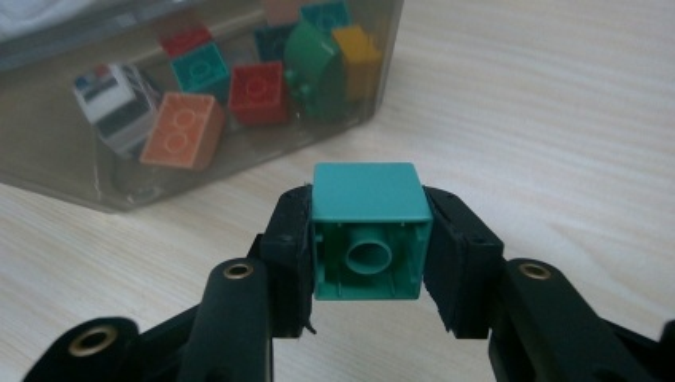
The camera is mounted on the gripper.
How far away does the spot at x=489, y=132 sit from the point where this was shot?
21 cm.
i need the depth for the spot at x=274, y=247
7 cm.
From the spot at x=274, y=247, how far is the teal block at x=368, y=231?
3 cm.
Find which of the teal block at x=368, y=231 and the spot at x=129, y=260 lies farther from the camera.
The spot at x=129, y=260.
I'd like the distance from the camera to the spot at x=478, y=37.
24 cm.
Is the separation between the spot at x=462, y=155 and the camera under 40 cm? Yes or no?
Yes.
